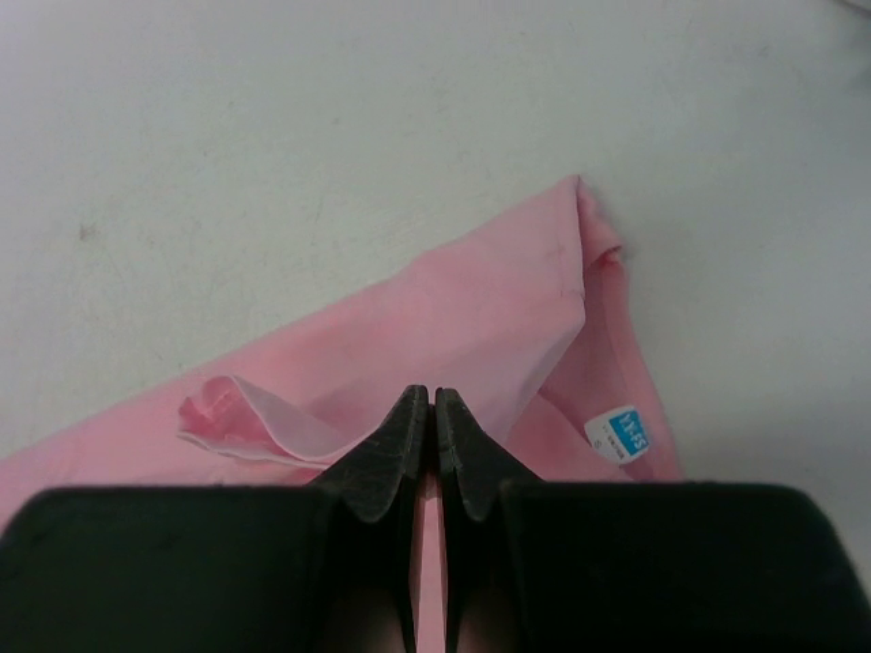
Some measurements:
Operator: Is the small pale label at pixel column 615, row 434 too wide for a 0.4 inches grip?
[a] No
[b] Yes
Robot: [b]
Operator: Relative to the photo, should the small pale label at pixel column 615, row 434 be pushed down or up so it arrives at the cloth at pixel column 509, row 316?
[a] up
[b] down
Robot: [a]
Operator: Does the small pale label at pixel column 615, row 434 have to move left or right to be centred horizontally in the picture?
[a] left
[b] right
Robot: [a]
